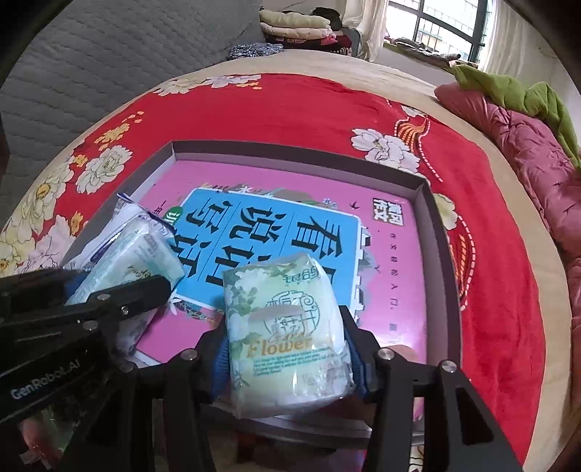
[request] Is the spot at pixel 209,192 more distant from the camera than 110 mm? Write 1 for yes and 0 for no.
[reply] 1
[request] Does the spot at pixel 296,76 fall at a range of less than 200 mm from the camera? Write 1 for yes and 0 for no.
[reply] 0
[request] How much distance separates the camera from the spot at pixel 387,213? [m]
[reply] 0.196 m.
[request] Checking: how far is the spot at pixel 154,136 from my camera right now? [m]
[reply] 0.269 m.
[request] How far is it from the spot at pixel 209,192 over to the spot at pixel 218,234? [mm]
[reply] 58 mm.
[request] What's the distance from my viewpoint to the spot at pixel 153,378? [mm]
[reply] 63 mm.
